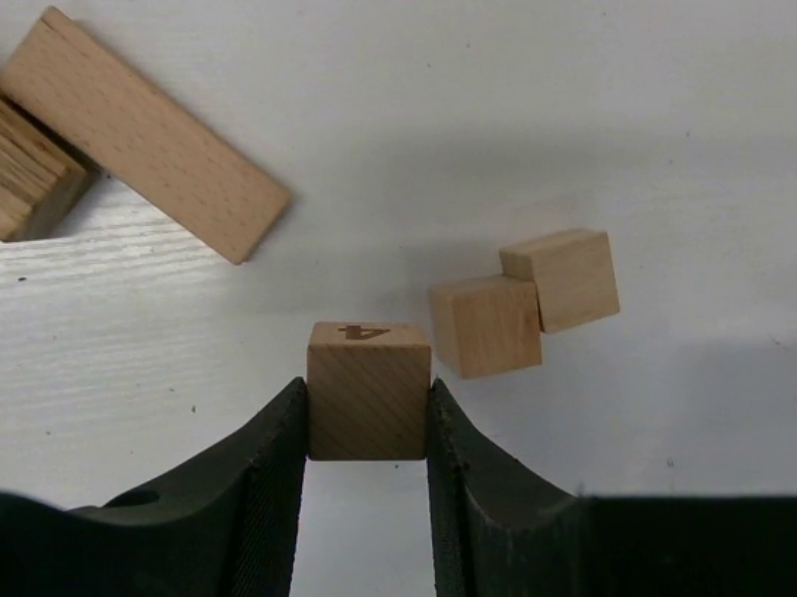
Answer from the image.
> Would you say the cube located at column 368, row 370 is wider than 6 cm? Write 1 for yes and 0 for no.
0
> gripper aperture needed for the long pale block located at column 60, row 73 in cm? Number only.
2.9
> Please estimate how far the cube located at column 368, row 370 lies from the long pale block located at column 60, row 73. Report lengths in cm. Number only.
13.2
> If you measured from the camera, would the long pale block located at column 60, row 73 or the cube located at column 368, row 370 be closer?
cube
